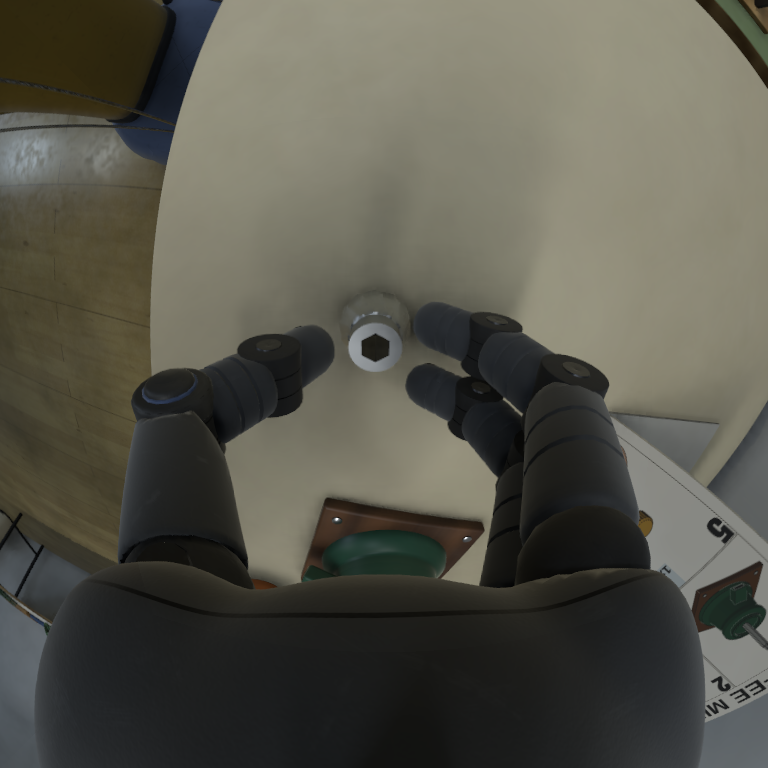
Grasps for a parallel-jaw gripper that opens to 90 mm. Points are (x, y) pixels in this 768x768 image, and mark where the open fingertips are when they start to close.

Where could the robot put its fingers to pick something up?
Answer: [[320, 323], [429, 322]]

